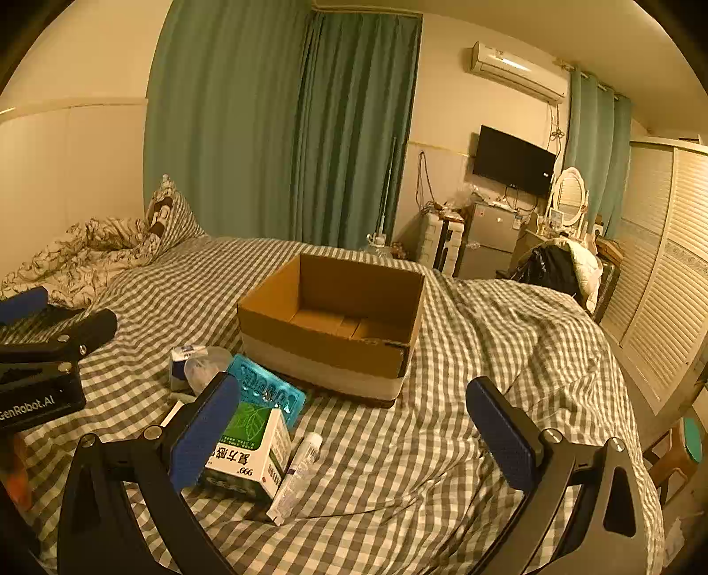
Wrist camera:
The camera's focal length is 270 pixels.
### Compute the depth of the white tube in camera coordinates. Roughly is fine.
223 millimetres

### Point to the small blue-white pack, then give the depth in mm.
179,361, 281 millimetres

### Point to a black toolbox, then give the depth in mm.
This photo doesn't show any black toolbox.

